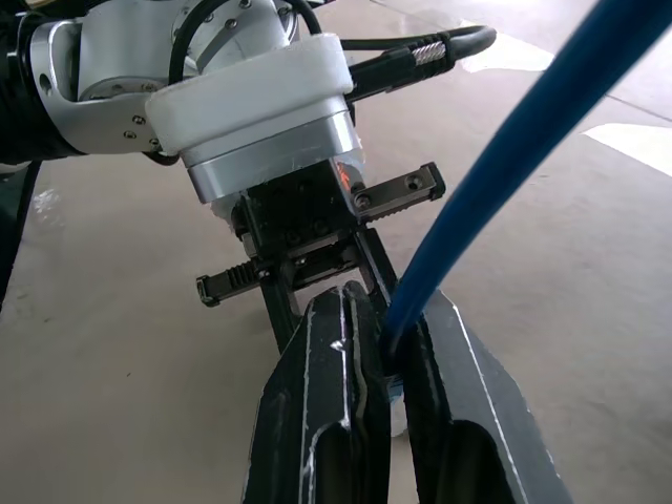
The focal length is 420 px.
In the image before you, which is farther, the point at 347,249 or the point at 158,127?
the point at 347,249

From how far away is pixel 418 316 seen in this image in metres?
0.068

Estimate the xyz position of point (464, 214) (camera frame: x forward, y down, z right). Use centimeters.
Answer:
(5.3, -0.5, 1.7)

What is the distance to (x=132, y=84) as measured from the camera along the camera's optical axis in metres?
0.170

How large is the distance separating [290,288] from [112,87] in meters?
0.115

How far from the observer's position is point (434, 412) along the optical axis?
59 millimetres

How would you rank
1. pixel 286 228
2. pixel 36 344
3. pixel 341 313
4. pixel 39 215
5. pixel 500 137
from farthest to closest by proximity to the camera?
pixel 39 215
pixel 36 344
pixel 286 228
pixel 341 313
pixel 500 137

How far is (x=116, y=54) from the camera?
0.170 m

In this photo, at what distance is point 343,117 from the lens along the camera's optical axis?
107 mm

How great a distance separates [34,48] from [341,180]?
5.80 inches

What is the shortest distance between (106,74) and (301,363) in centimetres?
16.5

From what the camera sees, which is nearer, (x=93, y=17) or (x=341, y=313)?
(x=341, y=313)

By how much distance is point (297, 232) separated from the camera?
0.146m

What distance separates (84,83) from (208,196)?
0.385 ft

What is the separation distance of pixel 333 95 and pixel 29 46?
6.23 inches

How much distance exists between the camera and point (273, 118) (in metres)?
0.102

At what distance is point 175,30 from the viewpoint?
0.164 m

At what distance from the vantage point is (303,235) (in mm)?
147

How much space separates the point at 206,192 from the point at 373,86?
56mm

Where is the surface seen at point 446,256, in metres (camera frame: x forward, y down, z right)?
(0.057, 0.001, 0.016)

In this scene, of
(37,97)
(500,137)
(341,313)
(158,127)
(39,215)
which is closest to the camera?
(500,137)

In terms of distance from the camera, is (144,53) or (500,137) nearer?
(500,137)

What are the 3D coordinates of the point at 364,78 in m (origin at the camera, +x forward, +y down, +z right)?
(0.117, -0.049, 0.010)
